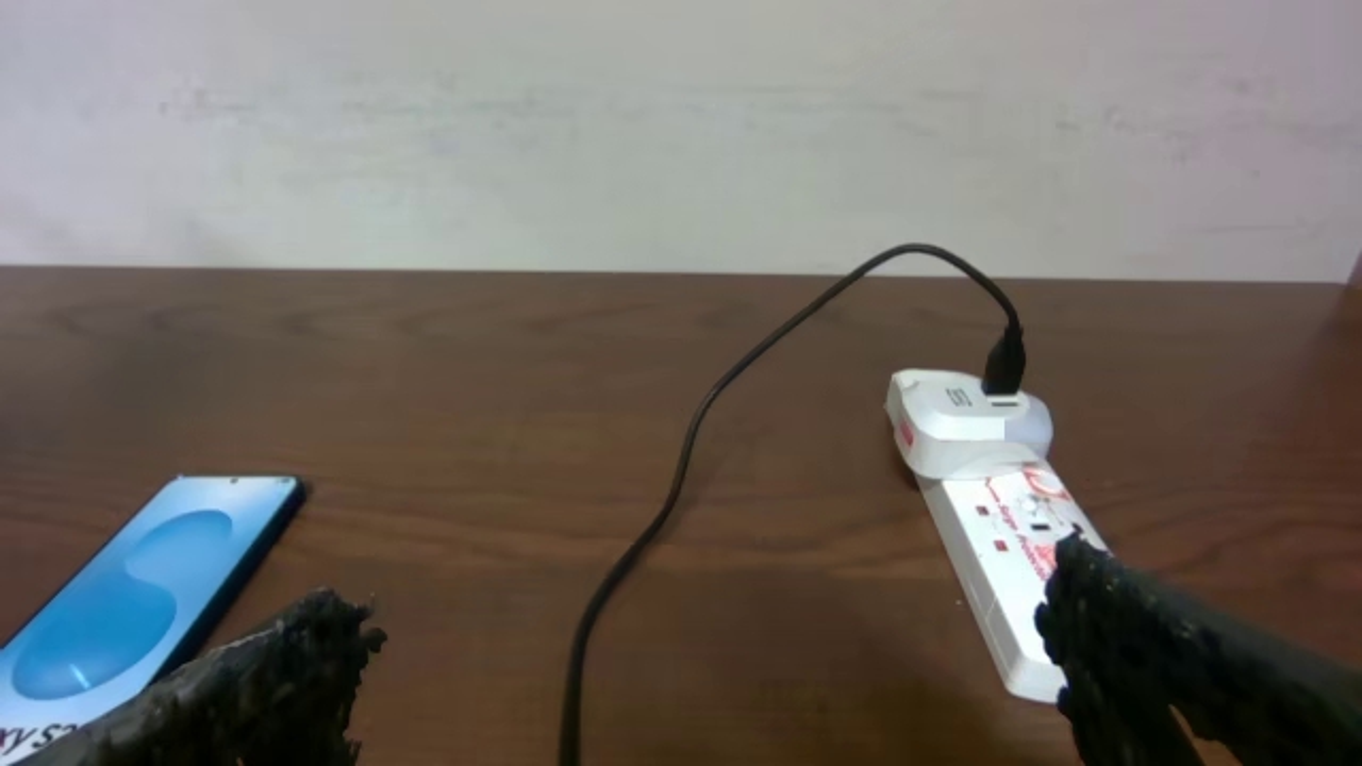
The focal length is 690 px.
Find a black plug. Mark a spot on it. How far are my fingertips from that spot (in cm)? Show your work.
Where the fingertips would meet: pixel (673, 633), depth ≈ 9.5 cm
Black plug: pixel (1005, 369), depth ≈ 33.4 cm
Ahead = object depth - fingertip depth = 33.4 - 9.5 = 23.9 cm
Right of the fingertips ≈ 16.1 cm
Down from the fingertips ≈ -4.0 cm
Straight-line distance = √(ahead² + right² + down²) = √(23.9² + 16.1² + (-4.0)²) = 29.1 cm
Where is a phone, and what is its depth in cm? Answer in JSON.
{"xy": [124, 624], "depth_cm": 28.2}
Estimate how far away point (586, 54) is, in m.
0.523
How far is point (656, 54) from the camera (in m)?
0.520
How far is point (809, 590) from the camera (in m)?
0.310
